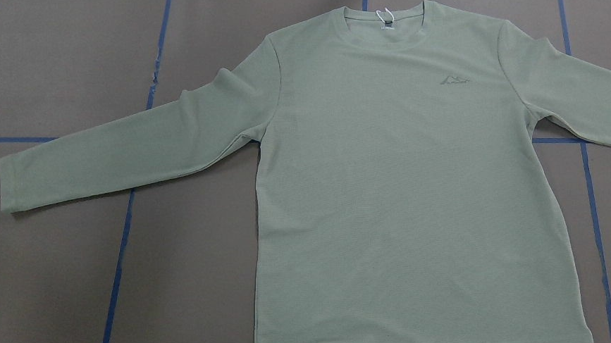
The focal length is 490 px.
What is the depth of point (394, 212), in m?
0.85
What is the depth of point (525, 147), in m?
0.88
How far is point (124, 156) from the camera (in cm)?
87.9
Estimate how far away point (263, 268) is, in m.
0.80
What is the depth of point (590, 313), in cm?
79.1
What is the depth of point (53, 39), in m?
0.97
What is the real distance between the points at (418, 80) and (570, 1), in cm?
37.7
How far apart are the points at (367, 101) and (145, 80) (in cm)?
42.4
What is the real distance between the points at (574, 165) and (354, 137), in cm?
39.9
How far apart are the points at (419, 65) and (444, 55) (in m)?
0.06
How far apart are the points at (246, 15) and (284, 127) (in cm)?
27.4
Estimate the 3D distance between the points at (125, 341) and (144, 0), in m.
0.68
